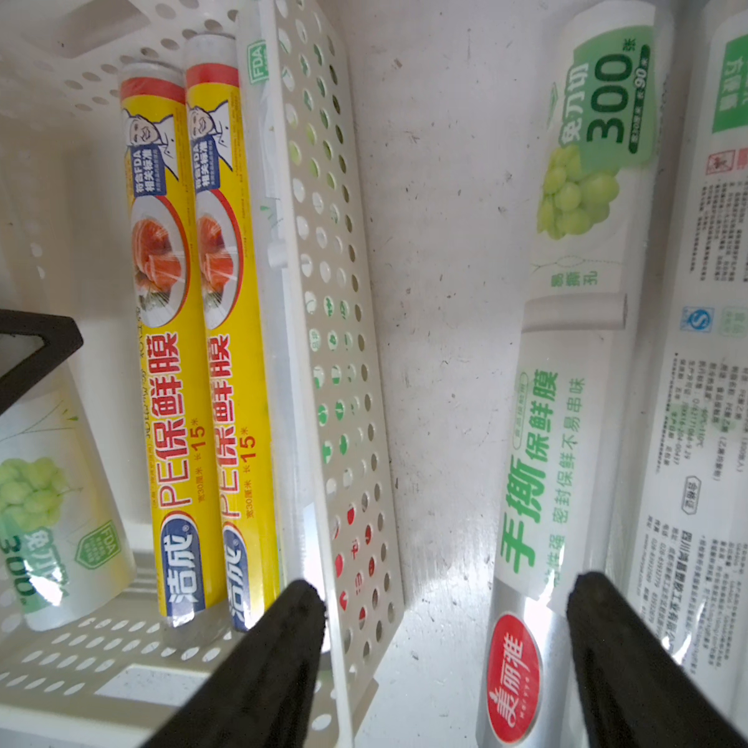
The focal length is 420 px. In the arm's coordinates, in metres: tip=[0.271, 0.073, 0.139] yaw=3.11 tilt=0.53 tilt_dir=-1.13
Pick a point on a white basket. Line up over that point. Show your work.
White basket: at (19, 679)
Going straight down, the gripper lands at: (499, 473)
Gap right in the picture ≈ -0.262 m
Gap up in the picture ≈ -0.112 m
Picture right, in the arm's axes = (cos(yaw), sin(yaw)) = (cos(3.11), sin(3.11)) = (-1.000, 0.032)
Picture up, in the arm's axes = (-sin(yaw), cos(yaw)) = (-0.032, -1.000)
Move = gap right * picture right + gap up * picture up = -0.262 * (-1.000, 0.032) + (-0.112) * (-0.032, -1.000) = (0.266, 0.104) m
Goal = tip + move = (0.271, 0.073) + (0.266, 0.104) = (0.537, 0.177) m
Distance to move = sqrt(0.266^2 + 0.104^2) = 0.286 m
Lined up before moving (within 0.02 m)? 0.286 >= 0.02, so no
